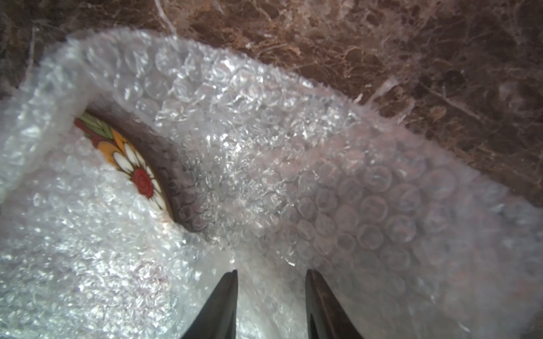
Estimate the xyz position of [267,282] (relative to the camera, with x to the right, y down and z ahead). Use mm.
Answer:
(0, 63, 120)

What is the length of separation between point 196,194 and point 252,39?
0.313ft

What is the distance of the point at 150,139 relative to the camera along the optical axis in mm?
116

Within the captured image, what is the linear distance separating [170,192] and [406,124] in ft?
0.481

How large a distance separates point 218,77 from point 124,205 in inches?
3.68

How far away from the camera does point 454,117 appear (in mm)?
108

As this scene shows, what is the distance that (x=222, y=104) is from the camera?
0.113 meters

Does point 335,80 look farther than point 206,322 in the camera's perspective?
Yes

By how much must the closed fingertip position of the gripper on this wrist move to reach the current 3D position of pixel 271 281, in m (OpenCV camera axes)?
(0.001, 0.012, 0.024)

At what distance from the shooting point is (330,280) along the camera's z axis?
4.51 inches

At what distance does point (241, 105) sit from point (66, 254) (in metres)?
0.143

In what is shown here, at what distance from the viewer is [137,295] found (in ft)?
0.407

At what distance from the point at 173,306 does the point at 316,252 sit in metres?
0.098

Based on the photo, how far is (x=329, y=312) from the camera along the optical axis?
2.65 inches

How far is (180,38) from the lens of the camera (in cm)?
12.0

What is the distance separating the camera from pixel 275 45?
0.115m

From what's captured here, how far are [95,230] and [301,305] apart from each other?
5.39 inches

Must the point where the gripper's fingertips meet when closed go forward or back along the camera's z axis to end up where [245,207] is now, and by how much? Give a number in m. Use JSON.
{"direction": "forward", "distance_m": 0.022}

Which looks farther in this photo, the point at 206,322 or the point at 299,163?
the point at 299,163

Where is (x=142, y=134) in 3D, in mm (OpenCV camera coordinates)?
(-76, -22, 116)

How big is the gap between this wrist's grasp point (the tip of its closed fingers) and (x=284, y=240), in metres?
0.026

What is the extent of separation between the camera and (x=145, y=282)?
0.123 meters

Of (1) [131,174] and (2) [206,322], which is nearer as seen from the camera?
(2) [206,322]

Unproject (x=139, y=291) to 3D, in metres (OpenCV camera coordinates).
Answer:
(-0.084, 0.071, 0.124)

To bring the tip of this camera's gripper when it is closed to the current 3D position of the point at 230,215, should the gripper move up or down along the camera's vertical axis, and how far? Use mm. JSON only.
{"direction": "up", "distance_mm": 26}
